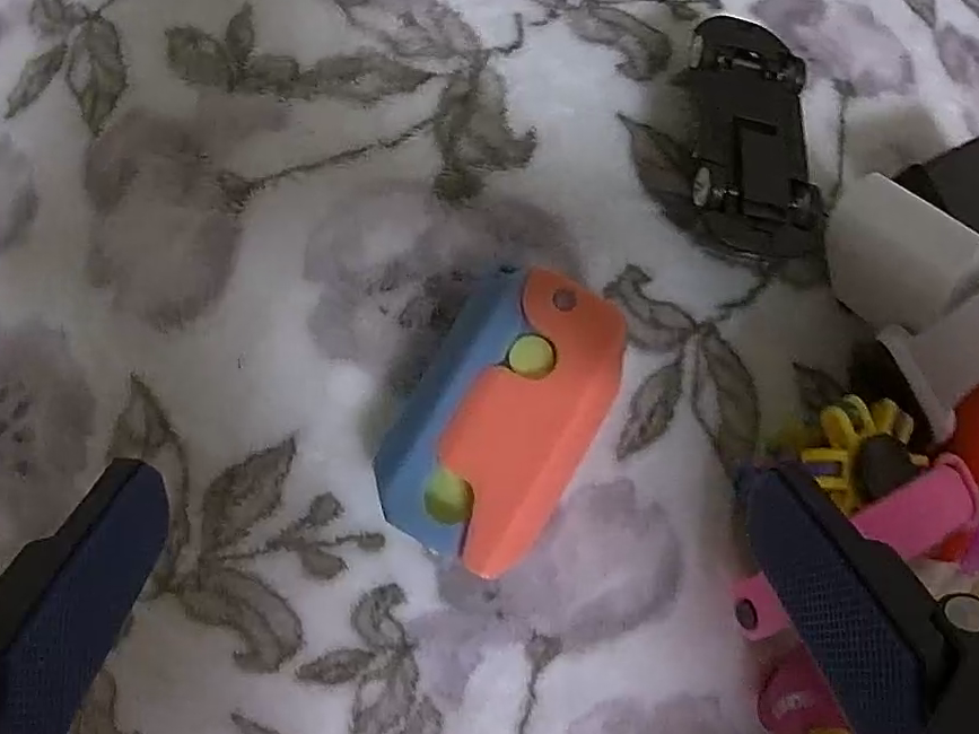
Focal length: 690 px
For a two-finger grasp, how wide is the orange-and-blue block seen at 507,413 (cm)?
about 4.1 centimetres

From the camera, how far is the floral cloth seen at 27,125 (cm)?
about 18.2 centimetres

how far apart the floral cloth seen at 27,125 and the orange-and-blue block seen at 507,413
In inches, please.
about 6.5 inches

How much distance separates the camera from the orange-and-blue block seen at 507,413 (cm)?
about 14.9 centimetres

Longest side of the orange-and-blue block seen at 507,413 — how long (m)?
about 0.068 metres

